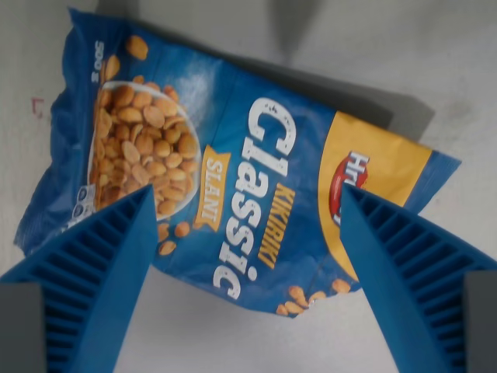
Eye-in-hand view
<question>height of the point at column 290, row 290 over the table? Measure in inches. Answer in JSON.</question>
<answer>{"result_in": 1.2}</answer>
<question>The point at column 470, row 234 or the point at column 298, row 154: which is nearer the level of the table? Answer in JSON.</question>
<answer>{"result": "point at column 470, row 234"}</answer>
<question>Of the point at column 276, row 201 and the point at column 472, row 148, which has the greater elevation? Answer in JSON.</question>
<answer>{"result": "point at column 276, row 201"}</answer>
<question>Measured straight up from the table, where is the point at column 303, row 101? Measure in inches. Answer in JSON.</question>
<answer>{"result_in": 0.8}</answer>
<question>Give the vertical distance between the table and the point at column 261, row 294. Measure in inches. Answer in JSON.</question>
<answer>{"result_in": 1.0}</answer>
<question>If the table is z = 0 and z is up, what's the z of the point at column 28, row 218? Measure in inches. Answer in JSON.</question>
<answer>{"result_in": 1.4}</answer>
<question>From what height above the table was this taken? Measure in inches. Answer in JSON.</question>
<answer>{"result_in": 10.8}</answer>
